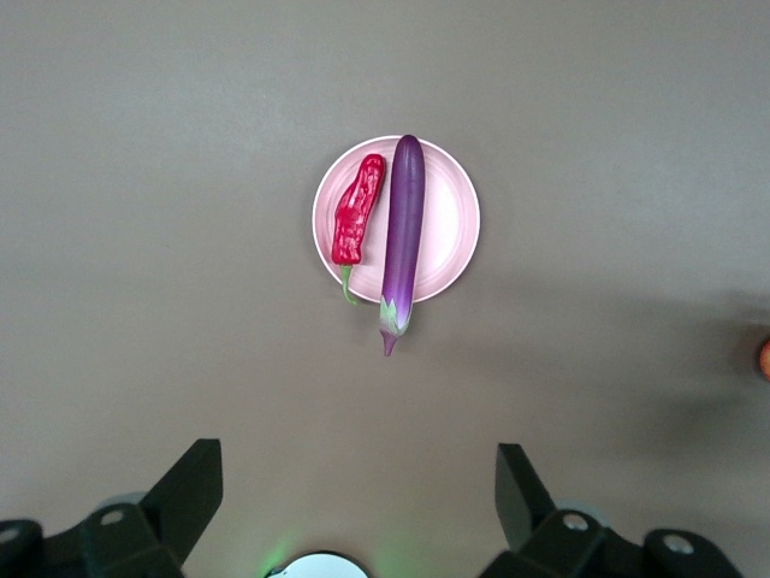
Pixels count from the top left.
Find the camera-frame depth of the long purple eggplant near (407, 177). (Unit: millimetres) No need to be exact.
517
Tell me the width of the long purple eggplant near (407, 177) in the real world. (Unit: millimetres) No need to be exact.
37
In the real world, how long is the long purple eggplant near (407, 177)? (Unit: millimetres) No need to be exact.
239
